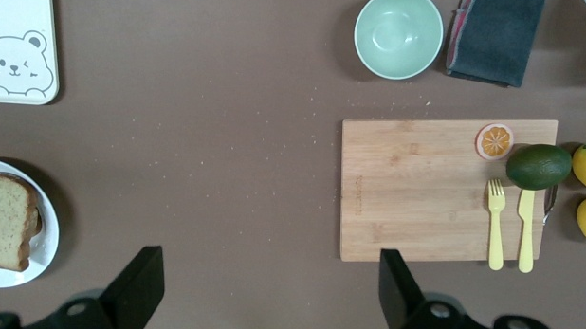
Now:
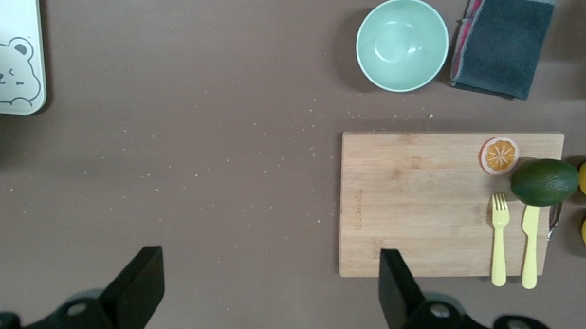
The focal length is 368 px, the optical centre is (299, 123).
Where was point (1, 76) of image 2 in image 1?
[16, 68]
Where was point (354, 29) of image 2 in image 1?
[352, 20]
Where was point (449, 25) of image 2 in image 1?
[445, 15]
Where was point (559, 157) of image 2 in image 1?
[553, 143]
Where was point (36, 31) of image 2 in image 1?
[49, 25]
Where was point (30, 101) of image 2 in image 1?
[43, 92]
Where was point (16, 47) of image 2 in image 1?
[30, 40]
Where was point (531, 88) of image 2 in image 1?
[525, 76]
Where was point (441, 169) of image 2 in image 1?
[438, 155]
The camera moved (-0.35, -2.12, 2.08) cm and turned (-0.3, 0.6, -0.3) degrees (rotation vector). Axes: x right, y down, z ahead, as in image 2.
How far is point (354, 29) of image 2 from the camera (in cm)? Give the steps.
In image 1: (352, 20)
Lens distortion: small
Without the rotation = (352, 20) rotated by (0.3, -0.6, 0.3) degrees = (349, 18)
Parallax in y = 18 − 29 = -11 px
Pixels from centre = 18 − 123 = -105 px
Depth = (focal length × move down − pixels from centre × move ahead) / parallax = (368 × (-2.12) − (-105) × 2.08) / (-11) = (-780.16 − (-218.4)) / (-11) = -561.76 / (-11) = 51.1 cm
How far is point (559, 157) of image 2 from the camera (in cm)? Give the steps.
In image 1: (553, 143)
Lens distortion: small
Without the rotation = (553, 143) rotated by (0.3, -0.6, 0.3) degrees = (547, 142)
Parallax in y = 142 − 157 = -15 px
Pixels from centre = 142 − 123 = 19 px
Depth = (focal length × move down − pixels from centre × move ahead) / parallax = (368 × (-2.12) − 19 × 2.08) / (-15) = (-780.16 − 39.52) / (-15) = -819.68 / (-15) = 54.6 cm
